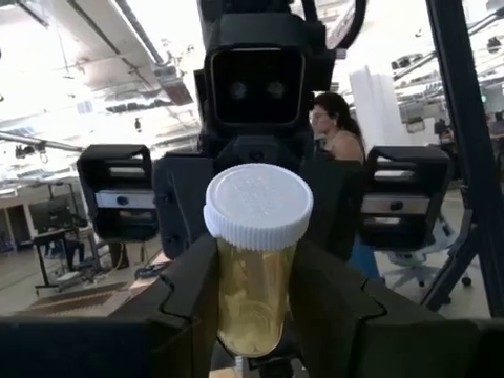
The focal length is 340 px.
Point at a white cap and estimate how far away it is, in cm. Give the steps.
Location: (258, 208)
Edge pixels: (206, 200), (310, 213)
Size in the image = √((310 - 206)² + (213 - 200)²) = 105 px
Real size ≈ 2.7 cm
Depth = focal length · real size / size in the image = 340 · 2.7 / 105 = 8.7 cm
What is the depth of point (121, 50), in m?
4.19
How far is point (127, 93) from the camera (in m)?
4.91
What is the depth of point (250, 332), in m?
0.11
